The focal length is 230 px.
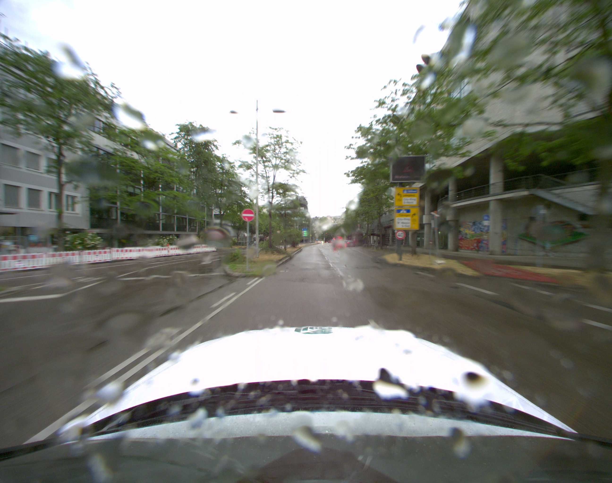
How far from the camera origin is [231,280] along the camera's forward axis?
9.89 metres

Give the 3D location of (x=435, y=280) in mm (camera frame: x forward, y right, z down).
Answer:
(8501, 4644, 1490)

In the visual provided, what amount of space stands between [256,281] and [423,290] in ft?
19.8

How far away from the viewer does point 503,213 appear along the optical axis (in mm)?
18553

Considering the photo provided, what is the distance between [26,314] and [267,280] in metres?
6.36

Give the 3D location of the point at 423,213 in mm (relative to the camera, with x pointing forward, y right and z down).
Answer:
(38350, 19007, -4427)

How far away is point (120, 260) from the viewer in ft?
65.9

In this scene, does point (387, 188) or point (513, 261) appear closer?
point (513, 261)

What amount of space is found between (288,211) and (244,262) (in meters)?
15.9

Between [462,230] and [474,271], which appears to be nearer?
[474,271]

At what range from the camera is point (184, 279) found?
32.7 ft

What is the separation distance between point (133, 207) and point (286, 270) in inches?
785

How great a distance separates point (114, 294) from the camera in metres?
7.20

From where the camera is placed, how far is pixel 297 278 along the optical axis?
979cm

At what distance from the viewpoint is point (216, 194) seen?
45316mm

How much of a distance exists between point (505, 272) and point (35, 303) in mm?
16188

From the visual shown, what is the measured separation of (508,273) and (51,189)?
3466 centimetres

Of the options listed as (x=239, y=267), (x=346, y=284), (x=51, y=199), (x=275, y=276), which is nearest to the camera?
(x=346, y=284)

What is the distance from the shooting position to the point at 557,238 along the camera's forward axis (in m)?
16.1

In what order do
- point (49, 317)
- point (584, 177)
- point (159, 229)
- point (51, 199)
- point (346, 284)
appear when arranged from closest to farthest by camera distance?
point (49, 317)
point (346, 284)
point (584, 177)
point (51, 199)
point (159, 229)

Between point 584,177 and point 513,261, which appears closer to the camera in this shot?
point 513,261

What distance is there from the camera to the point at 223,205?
46397 mm

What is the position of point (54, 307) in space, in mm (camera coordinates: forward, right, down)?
(5879, -6573, 1705)
